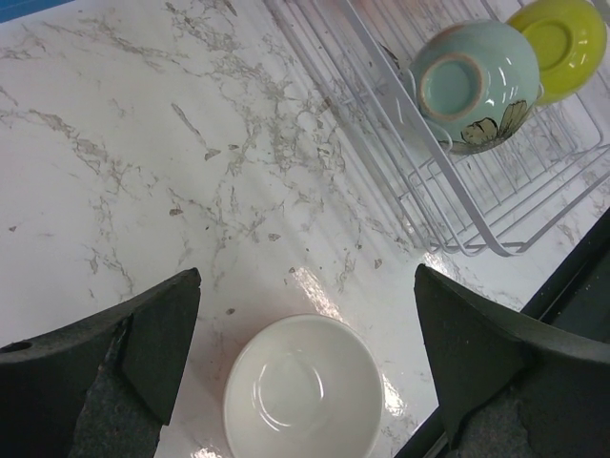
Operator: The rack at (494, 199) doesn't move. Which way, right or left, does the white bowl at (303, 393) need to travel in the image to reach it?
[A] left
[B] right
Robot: [B]
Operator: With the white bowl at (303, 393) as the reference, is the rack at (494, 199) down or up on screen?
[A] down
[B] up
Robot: [B]
